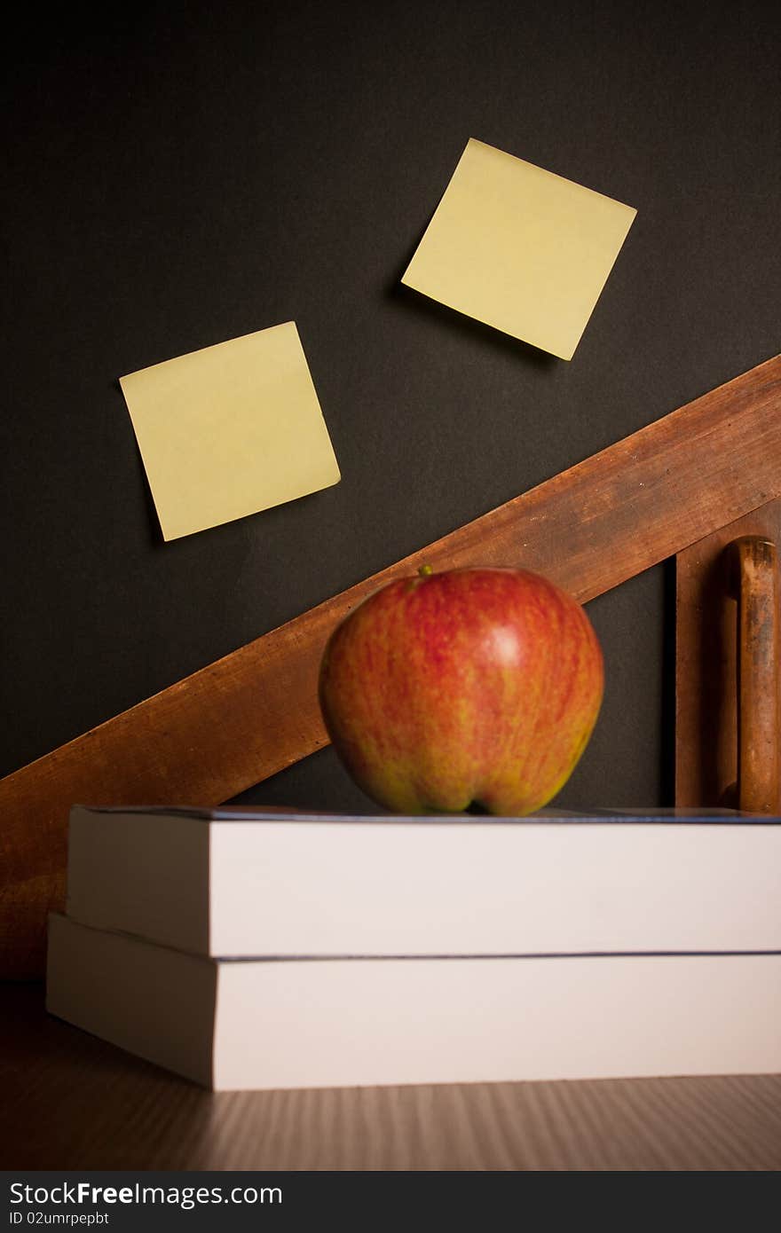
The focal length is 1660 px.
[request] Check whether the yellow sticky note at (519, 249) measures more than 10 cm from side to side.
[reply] No
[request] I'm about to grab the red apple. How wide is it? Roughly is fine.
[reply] 9 cm
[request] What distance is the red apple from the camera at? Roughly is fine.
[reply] 49 cm
